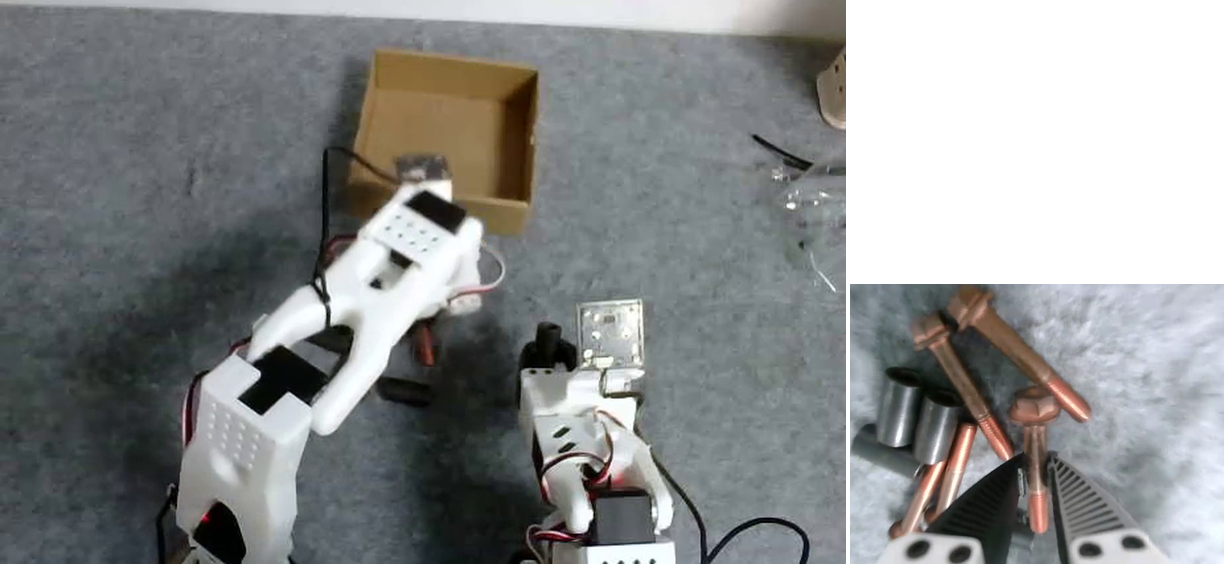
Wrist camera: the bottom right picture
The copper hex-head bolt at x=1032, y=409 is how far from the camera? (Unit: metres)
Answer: About 0.106 m
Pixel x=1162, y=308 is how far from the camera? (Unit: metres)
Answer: About 0.104 m
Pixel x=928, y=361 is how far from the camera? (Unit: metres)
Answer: About 0.119 m
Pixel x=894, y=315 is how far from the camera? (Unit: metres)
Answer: About 0.110 m
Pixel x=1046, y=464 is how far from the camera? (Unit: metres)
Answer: About 0.121 m
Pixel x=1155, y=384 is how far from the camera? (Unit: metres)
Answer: About 0.118 m
